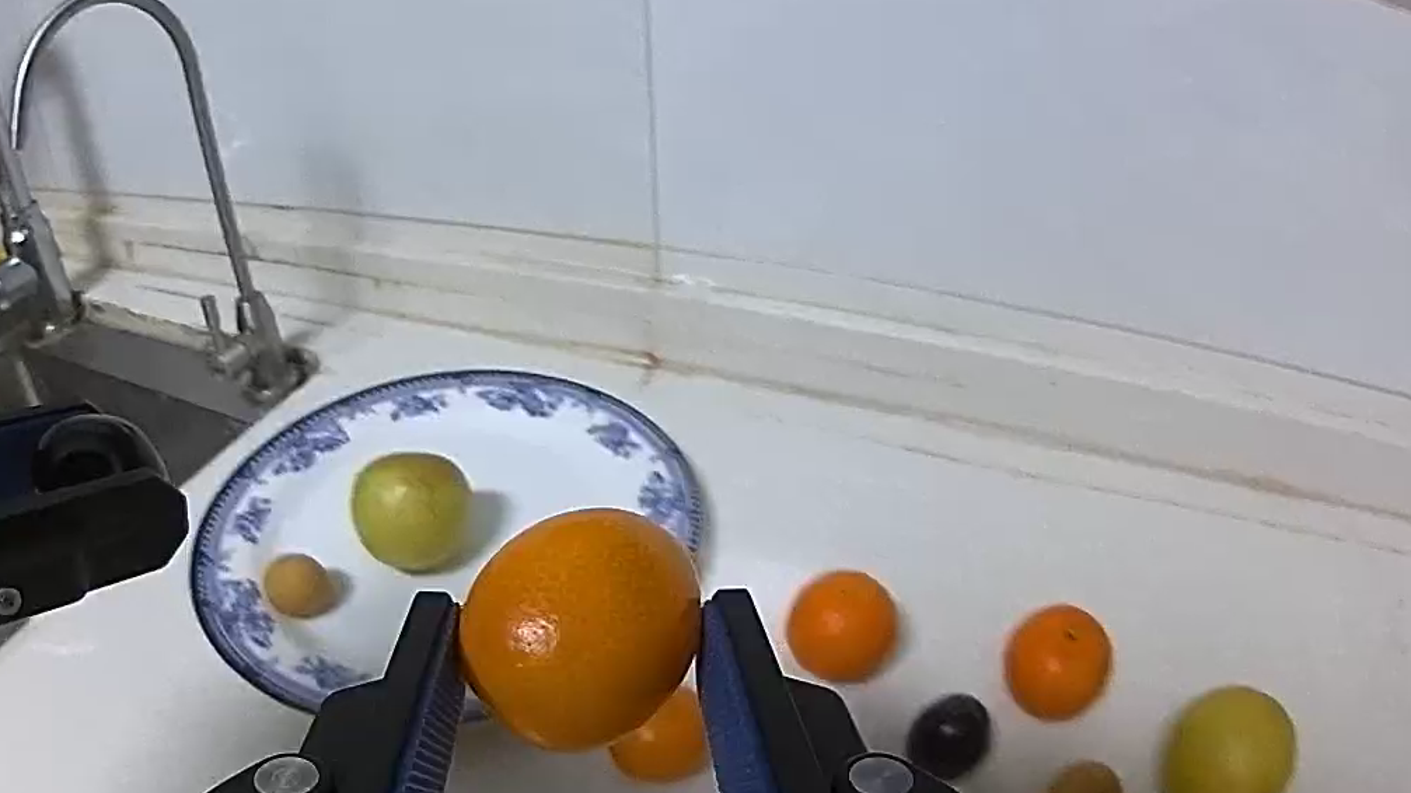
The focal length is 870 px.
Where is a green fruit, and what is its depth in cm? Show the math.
Location: (408, 503)
Edges: (350, 505), (467, 518)
Size in pixels = sqrt((467 - 350)**2 + (518 - 505)**2) = 118 px
Actual size ~ 4.7 cm
Distance = focal length * actual size / size in pixels = 870 * 4.7 / 118 = 34.7 cm
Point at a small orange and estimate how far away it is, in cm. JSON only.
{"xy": [579, 622], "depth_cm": 10.7}
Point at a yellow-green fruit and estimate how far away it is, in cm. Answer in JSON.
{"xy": [1233, 750], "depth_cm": 19.4}
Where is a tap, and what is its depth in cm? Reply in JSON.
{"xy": [252, 357], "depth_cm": 49.0}
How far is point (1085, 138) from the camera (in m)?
0.32
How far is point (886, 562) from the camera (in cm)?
34.0
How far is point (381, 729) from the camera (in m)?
0.09
